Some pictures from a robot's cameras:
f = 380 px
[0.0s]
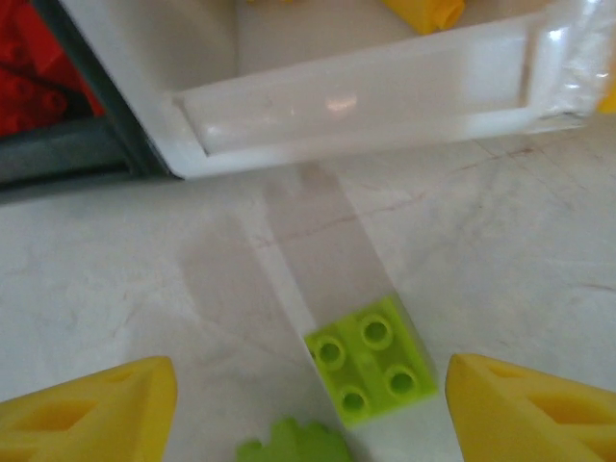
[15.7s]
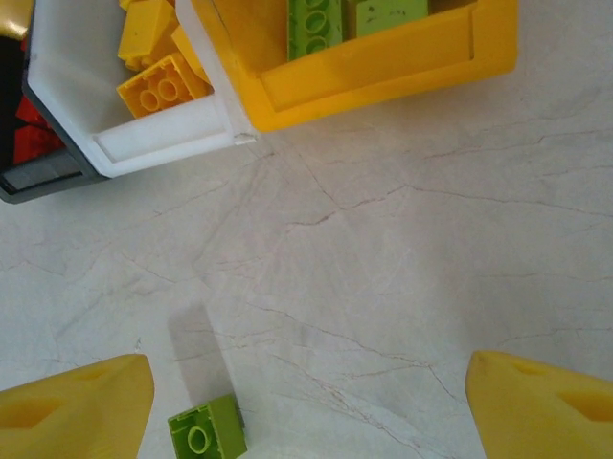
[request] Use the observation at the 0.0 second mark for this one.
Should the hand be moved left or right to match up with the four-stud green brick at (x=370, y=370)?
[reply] That's right.
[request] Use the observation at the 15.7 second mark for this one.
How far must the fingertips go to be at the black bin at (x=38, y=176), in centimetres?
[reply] About 28.0cm.
